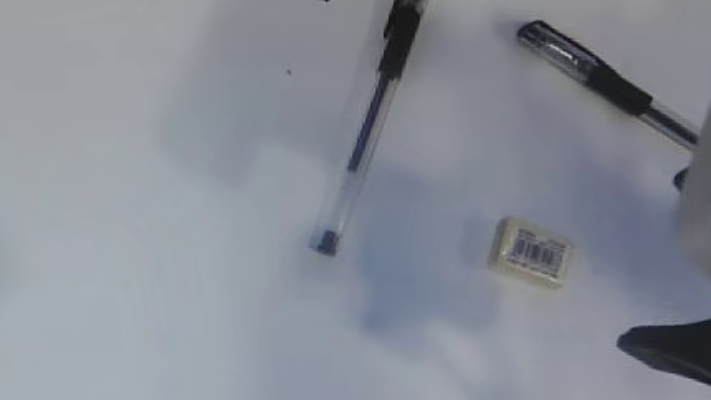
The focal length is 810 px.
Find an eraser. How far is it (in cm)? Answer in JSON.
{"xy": [531, 245], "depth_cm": 35.1}
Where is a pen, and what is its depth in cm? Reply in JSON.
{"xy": [379, 98], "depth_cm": 34.9}
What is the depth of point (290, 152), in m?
0.34
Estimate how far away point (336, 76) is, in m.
0.35
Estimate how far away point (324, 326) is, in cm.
33.5
